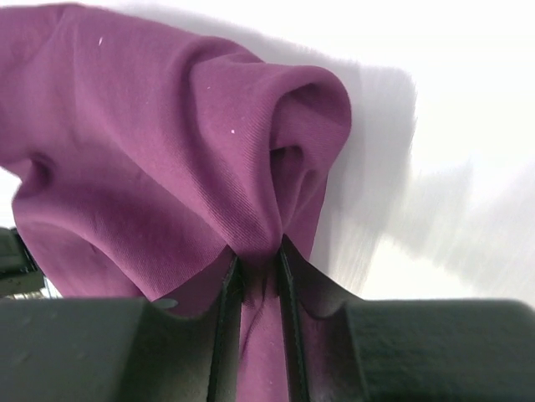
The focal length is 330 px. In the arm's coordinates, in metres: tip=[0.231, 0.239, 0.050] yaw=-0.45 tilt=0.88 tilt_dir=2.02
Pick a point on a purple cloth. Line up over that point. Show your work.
Purple cloth: pixel (167, 151)
Spot straight below the gripper: (306, 221)
Offset right in the image: about -0.031 m
Offset up in the image: about 0.043 m
Image right, in the arm's axes = (cos(yaw), sin(yaw)) = (cos(-0.45), sin(-0.45)) = (0.900, -0.435)
Image up, in the arm's axes = (-sin(yaw), cos(yaw)) = (0.435, 0.900)
Move = offset right * image right + offset up * image up = -0.031 * (0.900, -0.435) + 0.043 * (0.435, 0.900) = (-0.009, 0.052) m
Target = tip + move = (0.231, 0.239) + (-0.009, 0.052) = (0.222, 0.291) m
Length of the move = sqrt((-0.009)^2 + 0.052^2) = 0.053 m
Lined up before moving (within 0.02 m)? 0.053 >= 0.02, so no
